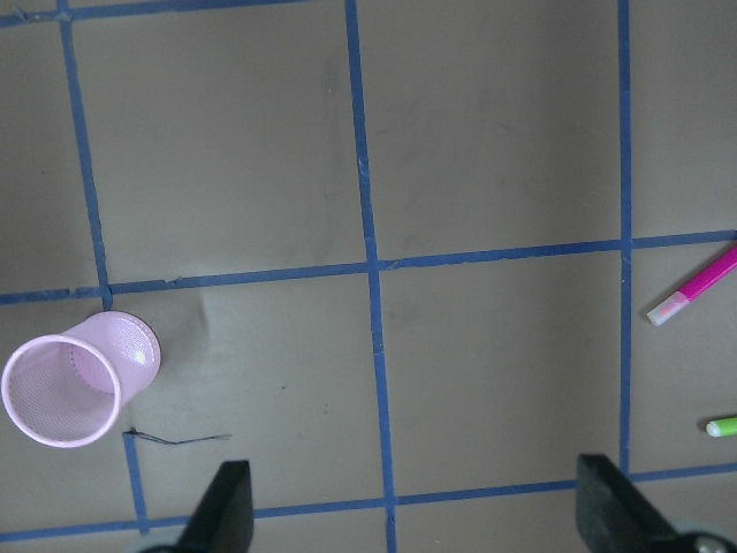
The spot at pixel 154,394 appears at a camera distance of 51.1 centimeters.
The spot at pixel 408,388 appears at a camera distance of 51.8 centimeters.
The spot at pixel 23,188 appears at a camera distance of 47.5 centimeters.
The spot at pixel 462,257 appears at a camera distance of 49.9 centimeters.
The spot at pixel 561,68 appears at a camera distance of 47.4 centimeters.
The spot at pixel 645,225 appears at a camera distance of 49.9 centimeters.
